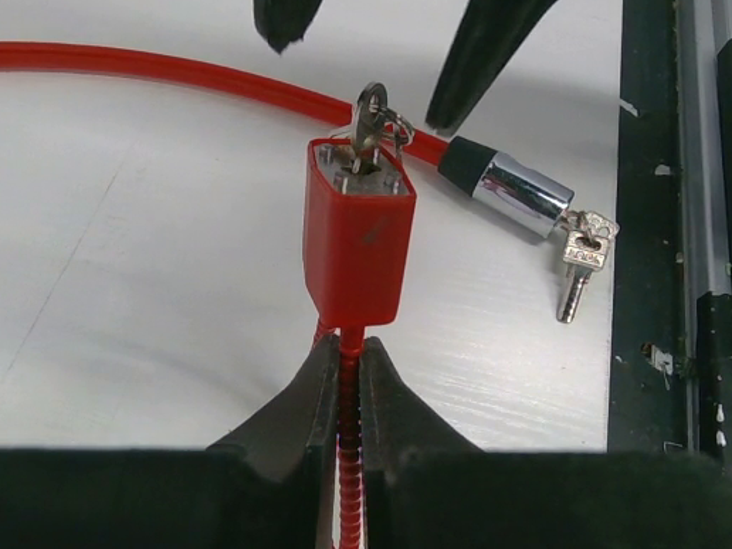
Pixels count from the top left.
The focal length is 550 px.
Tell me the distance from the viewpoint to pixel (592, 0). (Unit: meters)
0.341
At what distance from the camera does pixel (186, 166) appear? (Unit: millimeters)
266
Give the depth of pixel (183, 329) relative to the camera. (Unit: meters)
0.229
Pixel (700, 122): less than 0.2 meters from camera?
no
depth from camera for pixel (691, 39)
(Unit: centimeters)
33.6
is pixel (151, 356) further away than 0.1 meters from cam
yes
